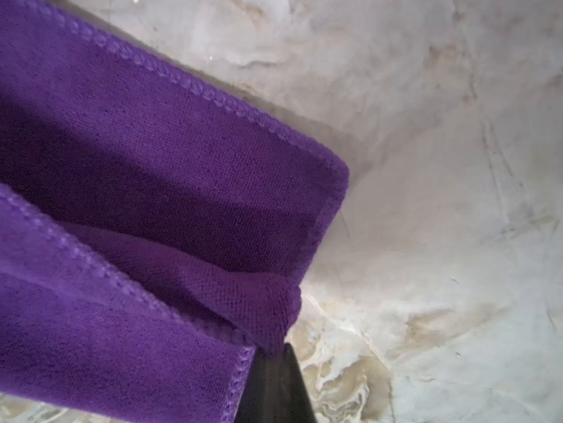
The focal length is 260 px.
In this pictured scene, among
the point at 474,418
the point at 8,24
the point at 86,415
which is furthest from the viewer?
the point at 474,418

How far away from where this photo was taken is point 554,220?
0.437 ft

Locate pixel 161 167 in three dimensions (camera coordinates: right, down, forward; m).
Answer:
(-0.050, -0.017, 0.106)

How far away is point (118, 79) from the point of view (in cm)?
9.8

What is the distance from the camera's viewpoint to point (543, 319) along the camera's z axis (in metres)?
0.149

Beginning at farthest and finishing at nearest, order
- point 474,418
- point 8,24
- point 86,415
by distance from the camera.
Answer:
point 474,418 → point 86,415 → point 8,24

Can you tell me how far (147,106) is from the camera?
101 millimetres

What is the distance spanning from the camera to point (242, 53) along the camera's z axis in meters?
0.101

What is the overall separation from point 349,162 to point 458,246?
70 millimetres

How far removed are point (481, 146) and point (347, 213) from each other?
2.62 inches

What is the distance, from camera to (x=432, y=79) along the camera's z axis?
0.363 ft

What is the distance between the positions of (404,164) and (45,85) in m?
0.147

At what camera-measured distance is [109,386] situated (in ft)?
0.404

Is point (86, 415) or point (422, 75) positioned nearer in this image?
point (422, 75)

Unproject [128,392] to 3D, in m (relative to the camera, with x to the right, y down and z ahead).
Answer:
(-0.074, 0.081, 0.125)

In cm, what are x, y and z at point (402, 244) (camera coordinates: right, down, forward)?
(5.9, 1.5, 12.9)

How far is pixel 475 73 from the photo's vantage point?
0.112m

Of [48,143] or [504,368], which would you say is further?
[504,368]

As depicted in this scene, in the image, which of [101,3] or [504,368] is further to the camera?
[504,368]

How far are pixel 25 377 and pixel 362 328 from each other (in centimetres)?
16.2

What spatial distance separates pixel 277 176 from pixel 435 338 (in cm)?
12.1

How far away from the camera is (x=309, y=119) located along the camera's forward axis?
110 millimetres

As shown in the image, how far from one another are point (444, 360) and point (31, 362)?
208mm
